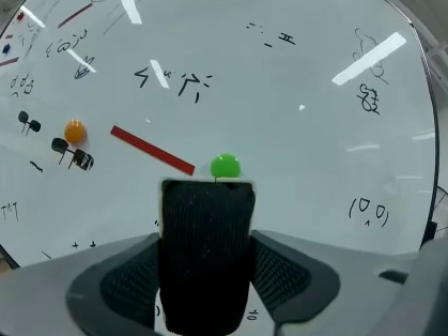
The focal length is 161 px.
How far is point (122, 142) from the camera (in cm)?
17.1
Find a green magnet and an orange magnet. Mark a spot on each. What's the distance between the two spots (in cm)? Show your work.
Green magnet: pixel (227, 166), depth ≈ 15.6 cm
Orange magnet: pixel (74, 130), depth ≈ 16.7 cm
Difference across the image ≈ 18.6 cm
Depth difference = 16.7 - 15.6 = 1.1 cm
Total distance = √(difference across the image² + depth difference²) = √(18.6² + 1.1²) = 18.6 cm
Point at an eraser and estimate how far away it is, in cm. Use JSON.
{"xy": [204, 214], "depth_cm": 7.9}
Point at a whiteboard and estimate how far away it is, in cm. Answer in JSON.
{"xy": [309, 118], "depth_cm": 16.6}
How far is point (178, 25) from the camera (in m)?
0.181
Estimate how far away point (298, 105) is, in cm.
16.7
